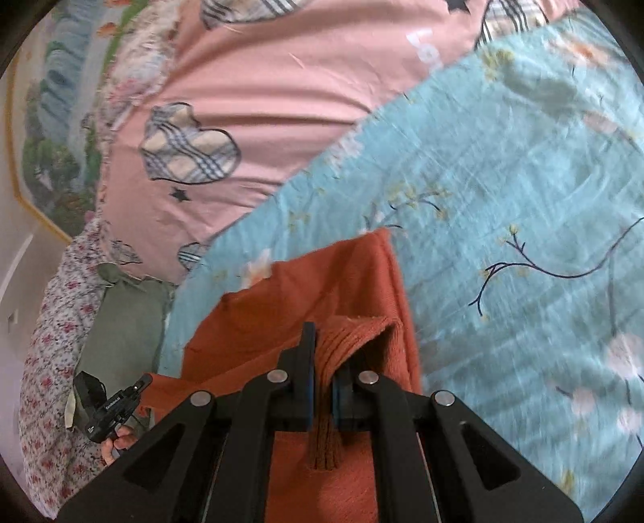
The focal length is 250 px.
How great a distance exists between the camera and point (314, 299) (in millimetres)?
245

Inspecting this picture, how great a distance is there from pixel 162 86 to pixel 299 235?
1.168ft

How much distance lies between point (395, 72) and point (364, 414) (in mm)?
357

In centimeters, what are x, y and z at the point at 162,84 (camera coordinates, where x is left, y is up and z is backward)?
(26.4, 30.4, -26.9)

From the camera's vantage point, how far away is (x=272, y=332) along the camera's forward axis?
0.935 ft

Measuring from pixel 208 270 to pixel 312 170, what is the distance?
1.101 ft

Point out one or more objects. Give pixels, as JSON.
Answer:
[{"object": "flowered cloth", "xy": [52, 342]}]

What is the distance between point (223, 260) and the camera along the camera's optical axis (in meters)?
0.479

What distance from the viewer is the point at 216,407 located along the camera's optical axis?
2.62 inches

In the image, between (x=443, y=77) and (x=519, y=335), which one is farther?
(x=443, y=77)

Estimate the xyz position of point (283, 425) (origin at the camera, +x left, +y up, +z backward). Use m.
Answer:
(0.011, -0.051, -0.066)

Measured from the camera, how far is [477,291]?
0.446 ft

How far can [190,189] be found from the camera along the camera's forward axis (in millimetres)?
406

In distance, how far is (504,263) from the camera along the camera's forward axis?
0.126 m

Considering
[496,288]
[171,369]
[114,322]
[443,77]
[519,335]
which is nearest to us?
[519,335]

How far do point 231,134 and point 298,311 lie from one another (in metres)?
0.282

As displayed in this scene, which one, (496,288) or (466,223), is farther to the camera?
(466,223)

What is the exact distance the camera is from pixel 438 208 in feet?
0.574
